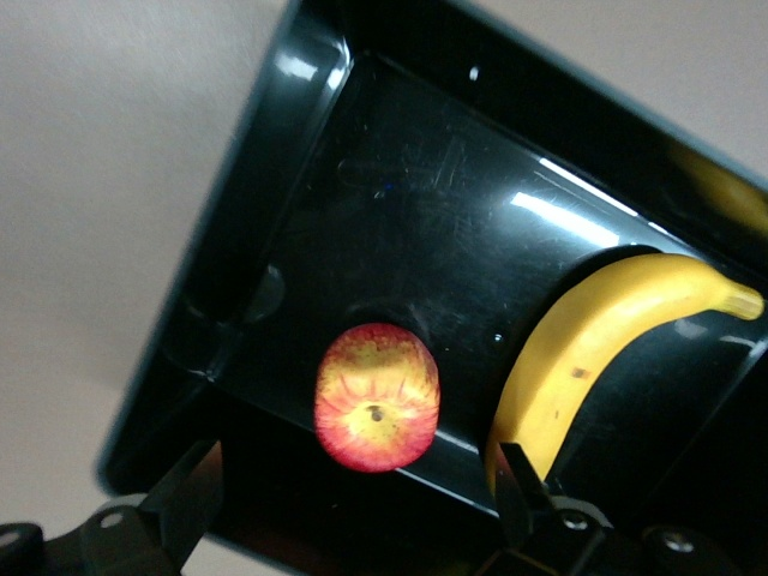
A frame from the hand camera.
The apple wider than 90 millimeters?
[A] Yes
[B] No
B
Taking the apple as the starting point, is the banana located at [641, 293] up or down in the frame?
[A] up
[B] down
A
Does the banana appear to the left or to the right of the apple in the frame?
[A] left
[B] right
B
